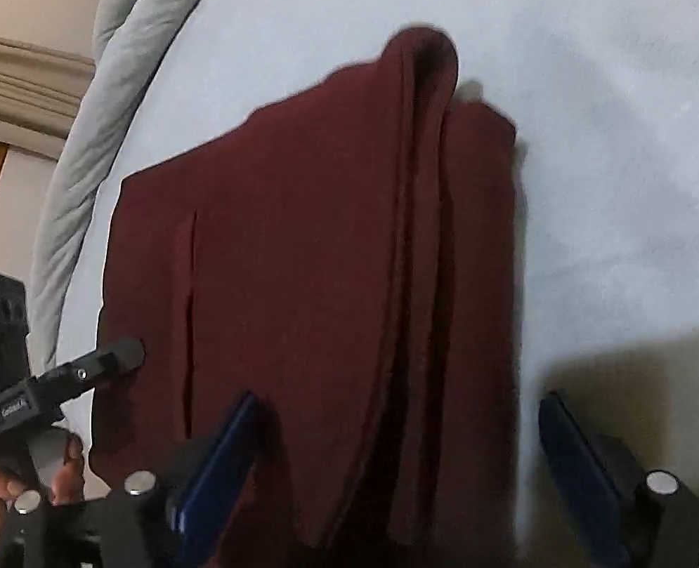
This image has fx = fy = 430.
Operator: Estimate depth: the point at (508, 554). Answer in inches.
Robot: 4.7
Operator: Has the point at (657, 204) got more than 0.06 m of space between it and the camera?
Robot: yes
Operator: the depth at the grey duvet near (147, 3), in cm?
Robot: 63.5
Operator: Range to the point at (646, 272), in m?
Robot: 0.107
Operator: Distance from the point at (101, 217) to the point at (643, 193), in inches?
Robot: 31.2
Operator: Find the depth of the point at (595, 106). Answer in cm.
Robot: 12.6
